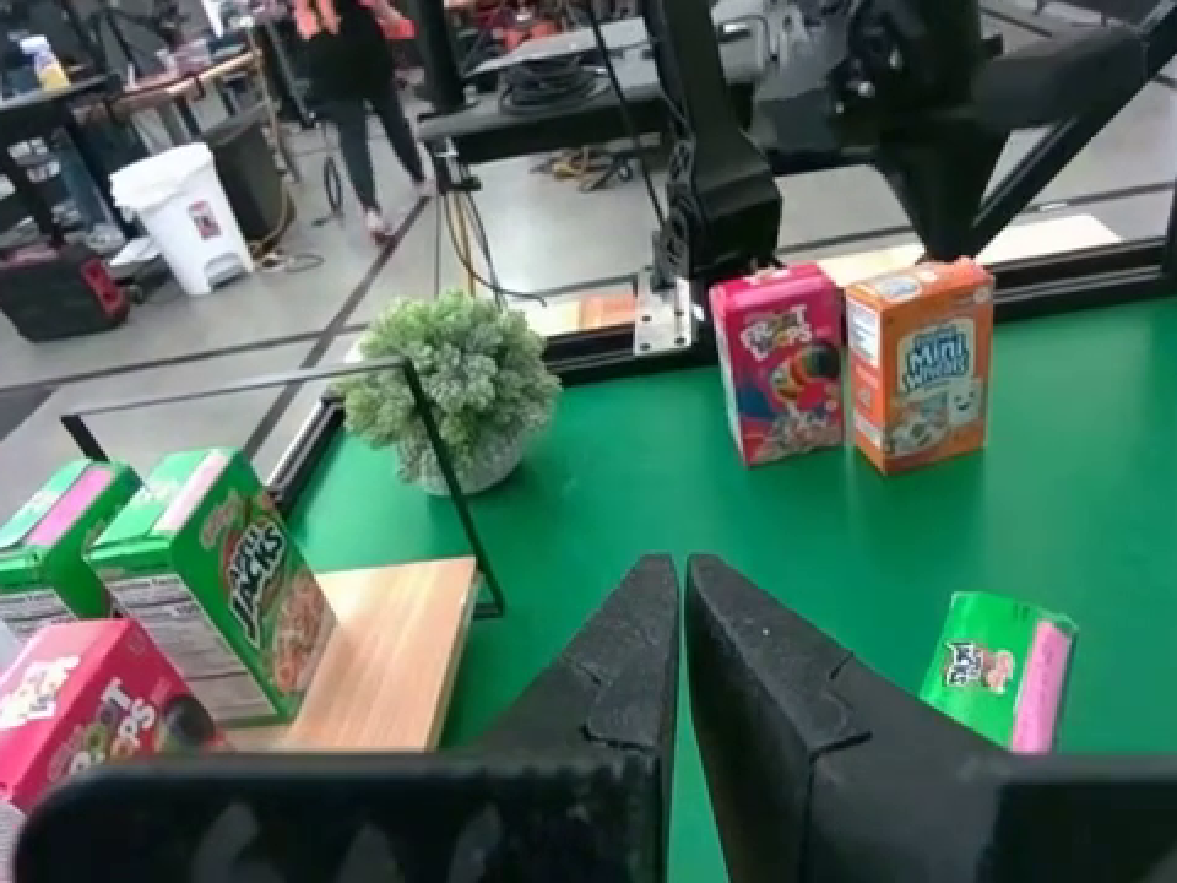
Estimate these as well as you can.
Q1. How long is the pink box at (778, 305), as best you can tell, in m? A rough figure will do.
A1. About 0.13 metres.

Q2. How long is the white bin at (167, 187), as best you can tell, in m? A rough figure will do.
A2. About 0.62 metres.

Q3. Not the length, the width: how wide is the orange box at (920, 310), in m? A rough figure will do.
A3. About 0.08 metres.

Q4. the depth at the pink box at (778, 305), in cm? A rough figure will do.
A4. About 49 centimetres.

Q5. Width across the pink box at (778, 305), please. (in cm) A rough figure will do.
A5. About 8 centimetres.

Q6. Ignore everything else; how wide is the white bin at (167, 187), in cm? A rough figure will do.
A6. About 36 centimetres.

